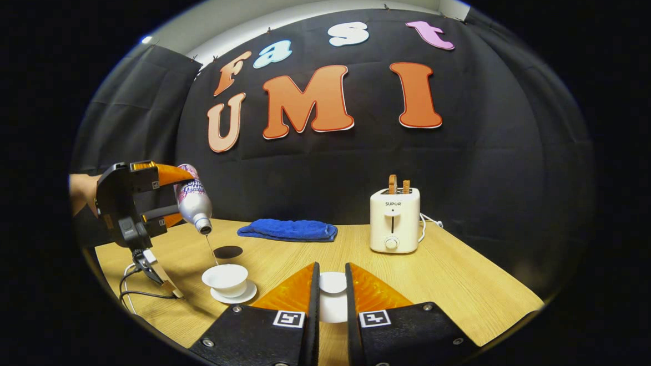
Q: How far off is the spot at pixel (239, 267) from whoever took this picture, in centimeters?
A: 24.7 centimeters
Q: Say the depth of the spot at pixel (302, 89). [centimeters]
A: 59.9 centimeters
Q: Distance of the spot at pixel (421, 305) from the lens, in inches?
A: 2.4 inches
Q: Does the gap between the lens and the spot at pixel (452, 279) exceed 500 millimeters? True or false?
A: False
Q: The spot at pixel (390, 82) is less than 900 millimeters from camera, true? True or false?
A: True
